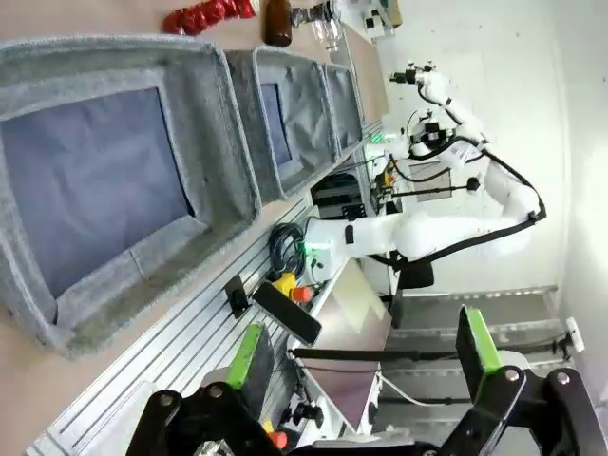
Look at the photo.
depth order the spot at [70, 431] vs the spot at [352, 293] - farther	The spot at [352, 293].
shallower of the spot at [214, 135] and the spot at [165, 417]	The spot at [165, 417].
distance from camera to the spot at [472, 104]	3.023 m.
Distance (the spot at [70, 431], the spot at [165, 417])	0.414 m.
